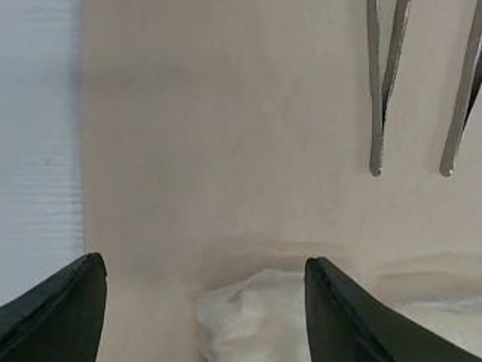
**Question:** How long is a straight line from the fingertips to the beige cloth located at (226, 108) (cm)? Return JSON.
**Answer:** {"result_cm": 12.4}

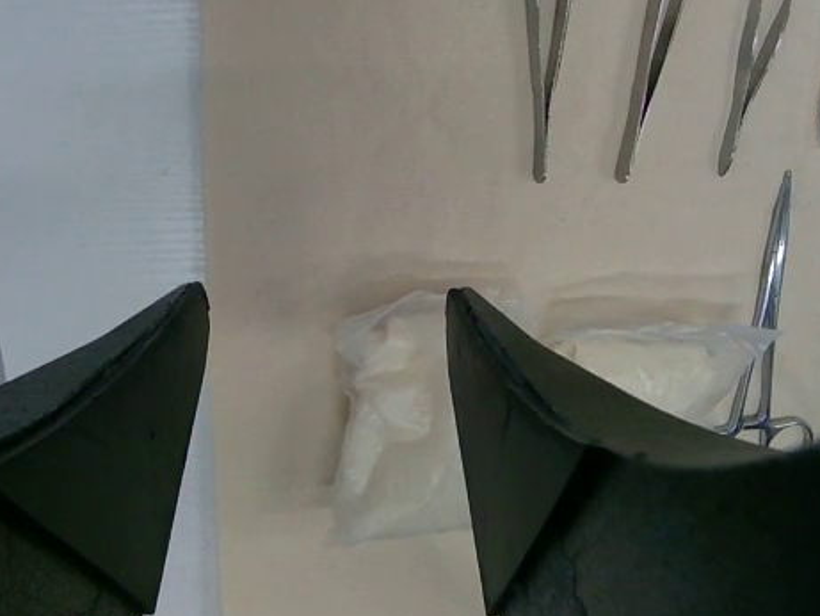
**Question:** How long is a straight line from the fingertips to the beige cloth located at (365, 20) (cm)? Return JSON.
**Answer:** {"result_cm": 14.5}

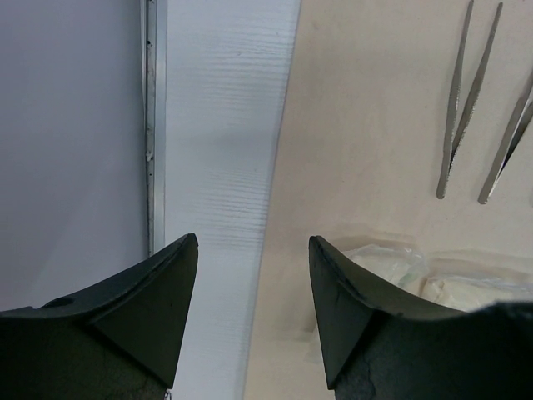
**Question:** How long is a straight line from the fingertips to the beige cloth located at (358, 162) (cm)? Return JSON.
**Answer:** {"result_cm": 14.3}

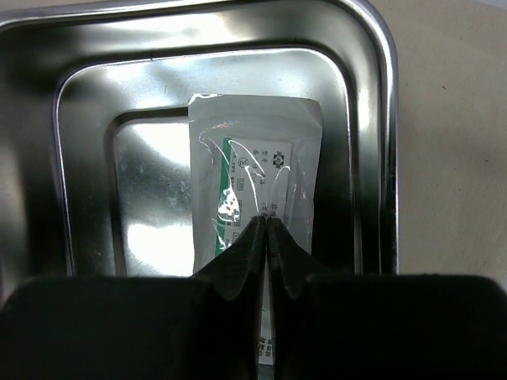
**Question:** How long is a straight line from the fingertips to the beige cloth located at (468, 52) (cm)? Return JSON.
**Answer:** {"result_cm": 11.6}

